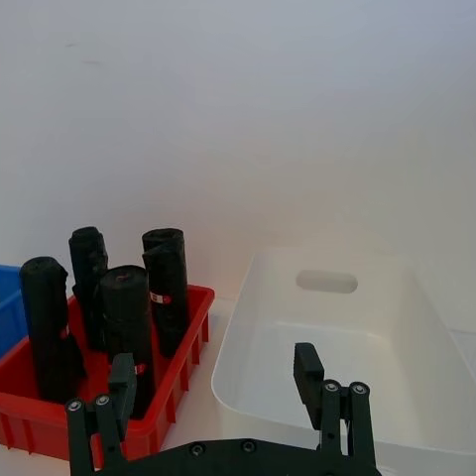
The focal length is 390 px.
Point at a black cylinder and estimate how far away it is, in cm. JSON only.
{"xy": [59, 364], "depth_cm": 39.7}
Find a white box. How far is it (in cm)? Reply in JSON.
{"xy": [364, 311], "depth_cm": 51.8}
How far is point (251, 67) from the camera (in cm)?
49.0
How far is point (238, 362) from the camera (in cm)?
42.5
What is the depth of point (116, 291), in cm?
33.4
